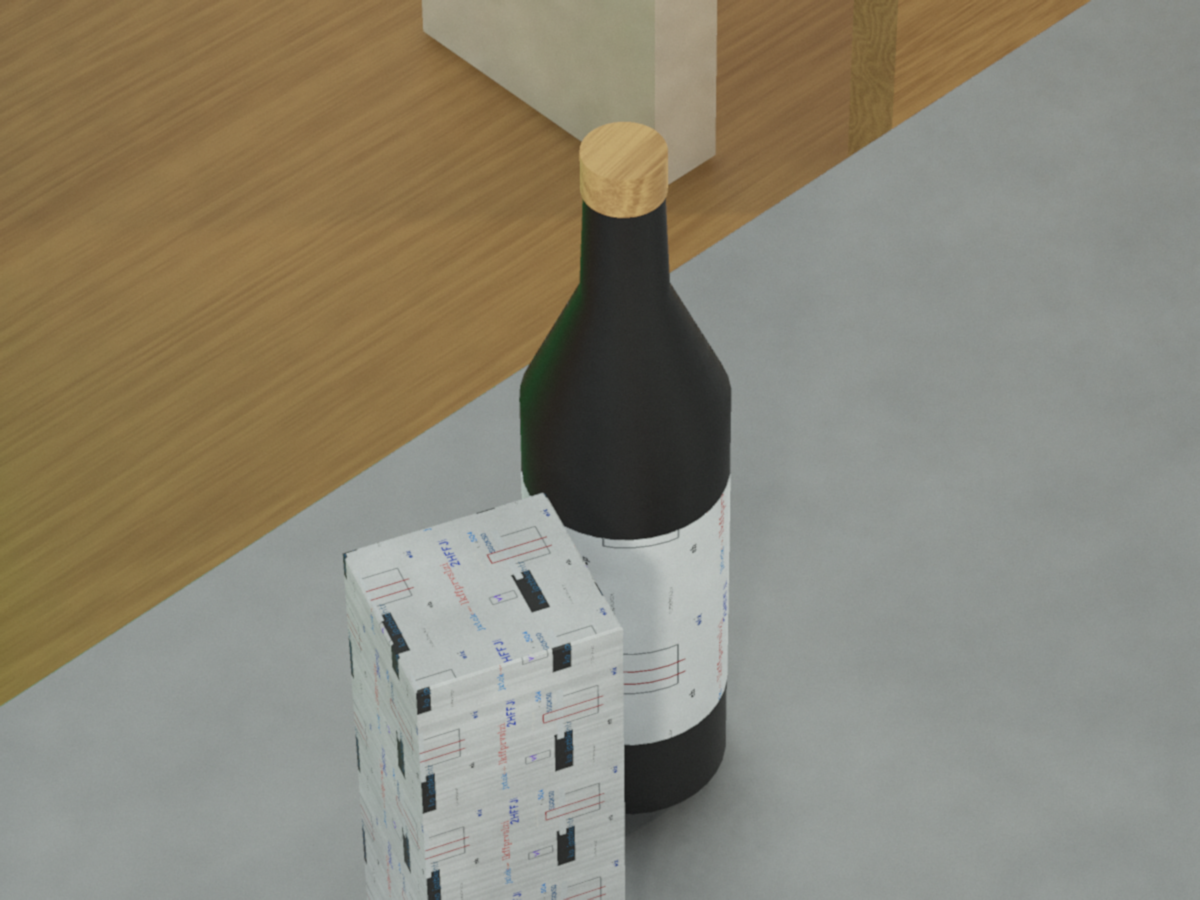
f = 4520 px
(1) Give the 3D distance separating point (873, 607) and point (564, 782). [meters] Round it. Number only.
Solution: 0.3
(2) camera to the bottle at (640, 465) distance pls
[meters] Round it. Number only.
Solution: 1.6
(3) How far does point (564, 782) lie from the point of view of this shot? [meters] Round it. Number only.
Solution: 1.6
